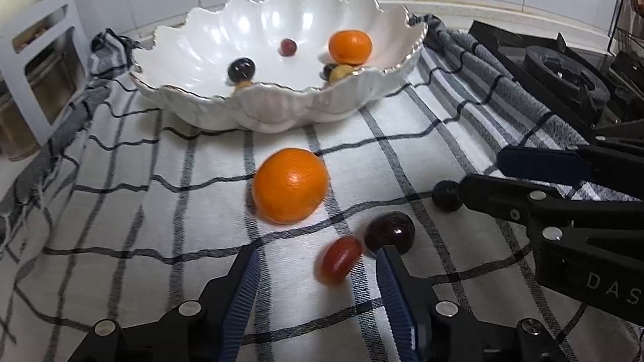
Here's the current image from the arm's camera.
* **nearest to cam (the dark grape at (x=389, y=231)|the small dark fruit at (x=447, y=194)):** dark grape
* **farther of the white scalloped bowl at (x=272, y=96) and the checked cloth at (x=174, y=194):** checked cloth
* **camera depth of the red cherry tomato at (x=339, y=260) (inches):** 6.0
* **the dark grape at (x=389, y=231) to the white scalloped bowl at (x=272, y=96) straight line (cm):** 10.0
